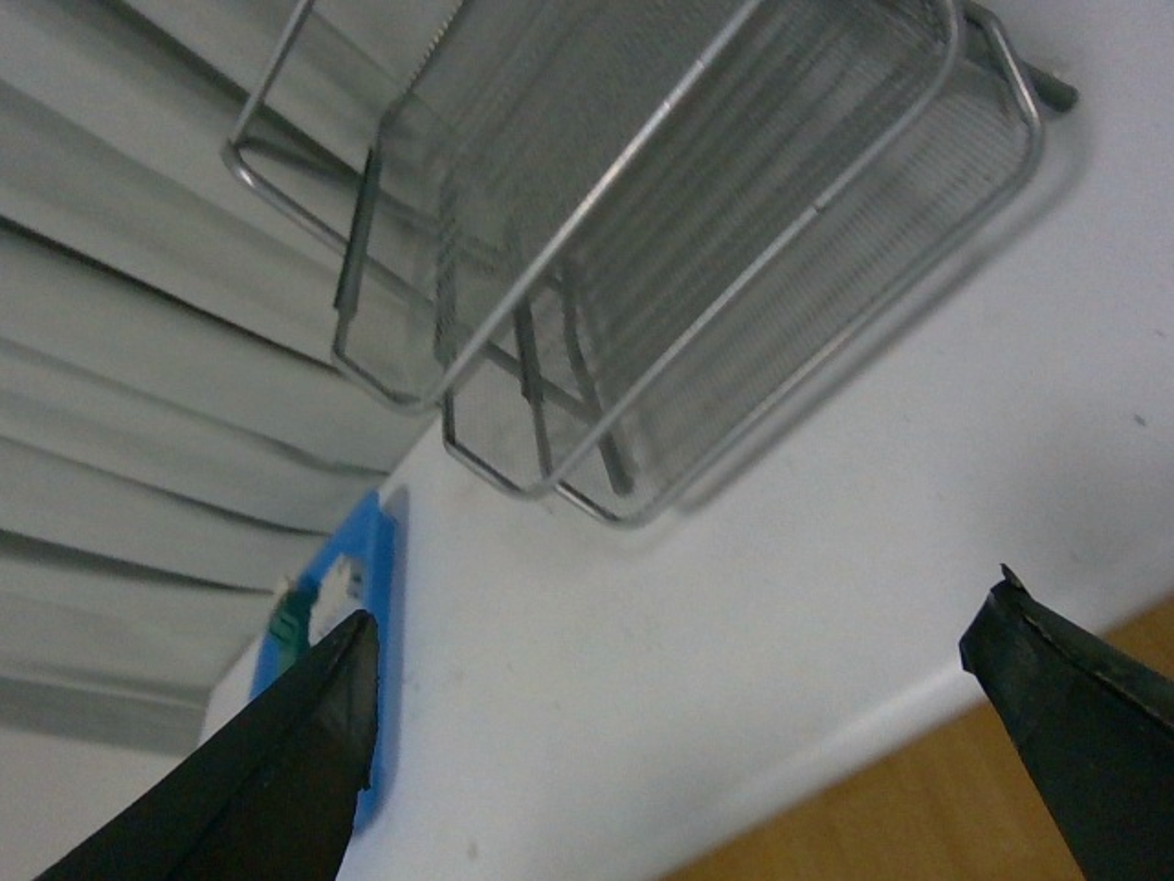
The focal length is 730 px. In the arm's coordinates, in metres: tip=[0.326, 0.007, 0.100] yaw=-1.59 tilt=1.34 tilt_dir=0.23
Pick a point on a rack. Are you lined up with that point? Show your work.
Rack: pixel (659, 241)
Going straight down, the gripper lands at: (1130, 845)
Error right in the picture: about -0.122 m
Error up in the picture: about 0.396 m
Picture right, in the arm's axes = (cos(yaw), sin(yaw)) = (cos(-1.59), sin(-1.59)) = (-0.019, -1.000)
Picture up, in the arm's axes = (-sin(yaw), cos(yaw)) = (1.000, -0.019)
Move = error right * picture right + error up * picture up = -0.122 * (-0.019, -1.000) + 0.396 * (1.000, -0.019) = (0.398, 0.114) m
Target = tip + move = (0.326, 0.007) + (0.398, 0.114) = (0.724, 0.121) m
Length of the move = sqrt(0.398^2 + 0.114^2) = 0.414 m
Lined up (within 0.02 m)? 0.414 >= 0.02, so no
